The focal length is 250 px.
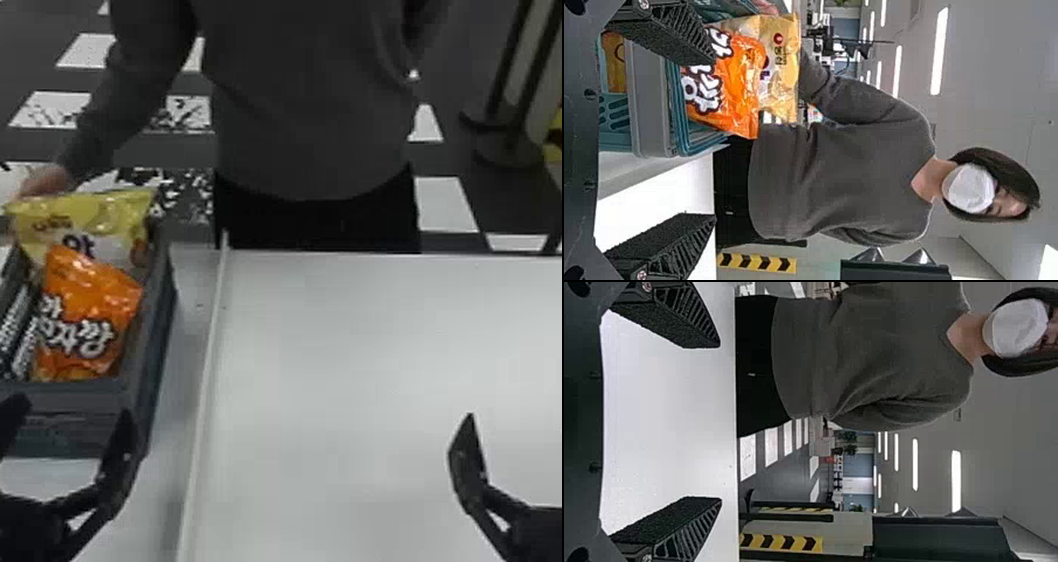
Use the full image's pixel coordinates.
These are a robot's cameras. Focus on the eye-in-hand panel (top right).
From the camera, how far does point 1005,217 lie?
69.1 centimetres

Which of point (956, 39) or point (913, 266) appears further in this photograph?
point (956, 39)

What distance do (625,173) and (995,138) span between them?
2.998m

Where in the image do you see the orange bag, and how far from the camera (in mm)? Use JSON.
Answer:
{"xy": [731, 88], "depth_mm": 324}

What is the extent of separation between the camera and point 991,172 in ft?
2.236

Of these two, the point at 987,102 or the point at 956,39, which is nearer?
the point at 987,102

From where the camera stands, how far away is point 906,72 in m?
5.514

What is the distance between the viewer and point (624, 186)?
0.335m

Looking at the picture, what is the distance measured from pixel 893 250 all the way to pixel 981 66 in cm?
226.0

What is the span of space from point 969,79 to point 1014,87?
0.773m

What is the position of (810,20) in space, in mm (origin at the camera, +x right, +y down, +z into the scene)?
(-20, -3747, 7921)

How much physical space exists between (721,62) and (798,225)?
54.9 centimetres

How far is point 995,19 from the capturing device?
2.621 metres

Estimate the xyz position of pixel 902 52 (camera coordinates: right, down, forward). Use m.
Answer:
(2.126, -2.036, 5.851)

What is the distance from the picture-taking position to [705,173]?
610 millimetres

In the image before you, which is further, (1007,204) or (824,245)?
(824,245)

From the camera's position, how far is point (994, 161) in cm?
69.1

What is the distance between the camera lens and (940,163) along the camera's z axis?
2.509ft
